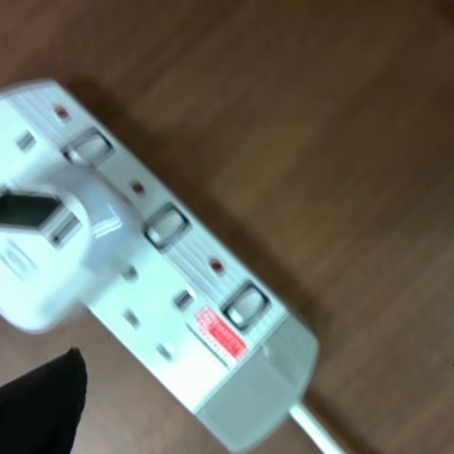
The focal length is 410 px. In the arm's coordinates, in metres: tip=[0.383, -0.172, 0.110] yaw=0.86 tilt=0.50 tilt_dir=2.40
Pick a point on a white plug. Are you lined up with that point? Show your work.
White plug: at (33, 256)
Going straight down, the gripper lands at: (281, 312)
Offset right in the image ≈ -0.099 m
Offset up in the image ≈ 0.027 m
Image right, in the arm's axes = (cos(yaw), sin(yaw)) = (cos(0.86), sin(0.86)) = (0.652, 0.758)
Image up, in the arm's axes = (-sin(yaw), cos(yaw)) = (-0.758, 0.652)
Move = offset right * image right + offset up * image up = -0.099 * (0.652, 0.758) + 0.027 * (-0.758, 0.652) = (-0.085, -0.057) m
New position = tip + move = (0.383, -0.172) + (-0.085, -0.057) = (0.298, -0.229) m
Distance to move = sqrt((-0.085)^2 + (-0.057)^2) = 0.102 m
Lined up (within 0.02 m)? 0.102 >= 0.02, so no
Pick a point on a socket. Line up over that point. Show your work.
Socket: at (157, 273)
Going straight down, the gripper lands at: (281, 312)
Offset right in the image ≈ -0.059 m
Offset up in the image ≈ 0.019 m
Image right, in the arm's axes = (cos(yaw), sin(yaw)) = (cos(0.86), sin(0.86)) = (0.652, 0.758)
Image up, in the arm's axes = (-sin(yaw), cos(yaw)) = (-0.758, 0.652)
Move = offset right * image right + offset up * image up = -0.059 * (0.652, 0.758) + 0.019 * (-0.758, 0.652) = (-0.053, -0.032) m
New position = tip + move = (0.383, -0.172) + (-0.053, -0.032) = (0.330, -0.204) m
Distance to move = sqrt((-0.053)^2 + (-0.032)^2) = 0.062 m
Already lined up (within 0.02 m)? 0.062 >= 0.02, so no
